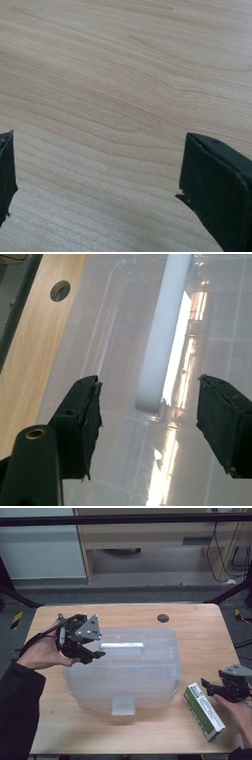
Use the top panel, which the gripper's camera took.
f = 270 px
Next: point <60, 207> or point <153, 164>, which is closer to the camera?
point <60, 207>
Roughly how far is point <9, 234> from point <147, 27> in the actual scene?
0.20 m
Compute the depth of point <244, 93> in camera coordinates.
0.20 m
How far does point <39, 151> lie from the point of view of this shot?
0.15 m
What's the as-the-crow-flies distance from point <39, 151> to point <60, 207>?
0.04 m
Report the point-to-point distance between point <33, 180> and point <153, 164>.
0.07 m
